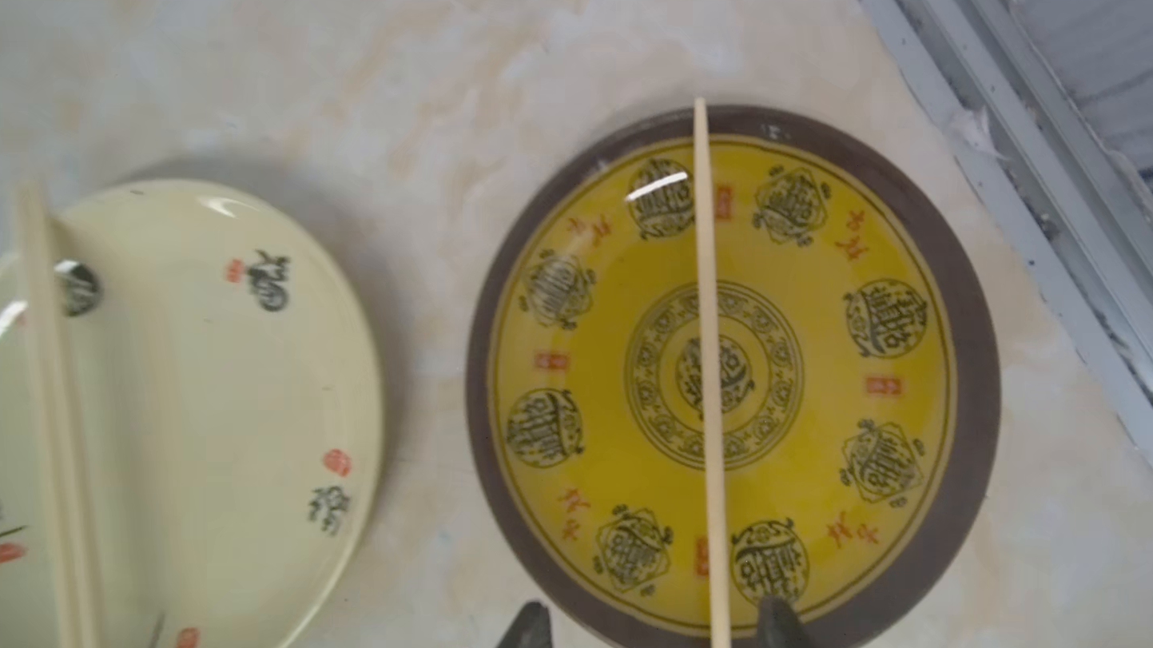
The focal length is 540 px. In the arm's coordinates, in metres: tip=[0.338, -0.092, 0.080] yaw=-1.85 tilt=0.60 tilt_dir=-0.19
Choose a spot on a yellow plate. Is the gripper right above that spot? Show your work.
Yellow plate: at (879, 376)
Going straight down, the gripper lands at: (674, 523)
Error right in the image ≈ 0.059 m
Error up in the image ≈ 0.040 m
Image right, in the arm's axes = (cos(yaw), sin(yaw)) = (cos(-1.85), sin(-1.85)) = (-0.276, -0.961)
Image up, in the arm's axes = (-sin(yaw), cos(yaw)) = (0.961, -0.276)
Move = error right * image right + error up * image up = 0.059 * (-0.276, -0.961) + 0.040 * (0.961, -0.276) = (0.022, -0.068) m
Target = tip + move = (0.338, -0.092) + (0.022, -0.068) = (0.360, -0.160) m
Length of the move = sqrt(0.022^2 + (-0.068)^2) = 0.071 m
Lined up (within 0.02 m)? 0.071 >= 0.02, so no
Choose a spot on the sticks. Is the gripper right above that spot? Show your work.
Sticks: at (705, 336)
Going straight down, the gripper lands at: (674, 523)
Error right in the image ≈ 0.009 m
Error up in the image ≈ 0.049 m
Image right, in the arm's axes = (cos(yaw), sin(yaw)) = (cos(-1.85), sin(-1.85)) = (-0.276, -0.961)
Image up, in the arm's axes = (-sin(yaw), cos(yaw)) = (0.961, -0.276)
Move = error right * image right + error up * image up = 0.009 * (-0.276, -0.961) + 0.049 * (0.961, -0.276) = (0.045, -0.022) m
Target = tip + move = (0.338, -0.092) + (0.045, -0.022) = (0.383, -0.114) m
Length of the move = sqrt(0.045^2 + (-0.022)^2) = 0.050 m
Lined up (within 0.02 m)? 0.050 >= 0.02, so no
